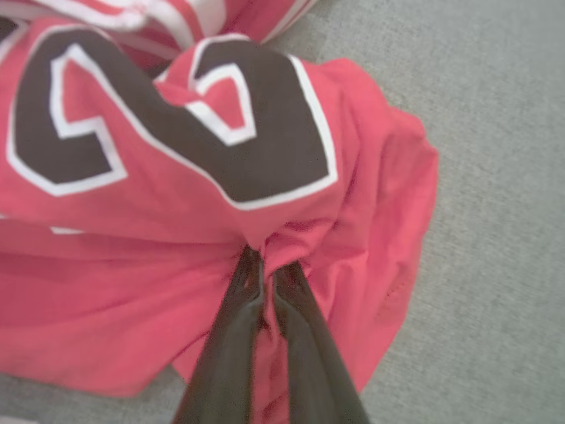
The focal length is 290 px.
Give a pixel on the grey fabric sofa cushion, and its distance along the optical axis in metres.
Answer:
[538,235], 0.125 metres

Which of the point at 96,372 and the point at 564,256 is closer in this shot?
the point at 96,372

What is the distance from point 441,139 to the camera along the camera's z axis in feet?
0.401

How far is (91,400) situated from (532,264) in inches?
7.03

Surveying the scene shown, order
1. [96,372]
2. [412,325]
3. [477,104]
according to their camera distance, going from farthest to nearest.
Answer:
[477,104]
[412,325]
[96,372]

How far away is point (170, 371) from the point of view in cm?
9.3

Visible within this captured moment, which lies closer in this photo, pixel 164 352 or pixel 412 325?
pixel 164 352

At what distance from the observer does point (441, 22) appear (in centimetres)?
13.4

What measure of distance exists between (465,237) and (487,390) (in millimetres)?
62

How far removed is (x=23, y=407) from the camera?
8.6 cm

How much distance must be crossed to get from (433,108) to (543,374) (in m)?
0.122

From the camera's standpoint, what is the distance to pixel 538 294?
12.1 cm

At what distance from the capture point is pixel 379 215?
10.2cm

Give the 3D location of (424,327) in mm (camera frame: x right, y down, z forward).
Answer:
(54, 44, 110)

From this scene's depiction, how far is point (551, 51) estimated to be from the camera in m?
0.146

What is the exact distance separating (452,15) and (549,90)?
6.0 centimetres

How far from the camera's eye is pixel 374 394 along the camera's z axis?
10.4 cm

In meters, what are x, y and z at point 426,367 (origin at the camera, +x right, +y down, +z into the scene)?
(0.055, 0.059, 0.108)
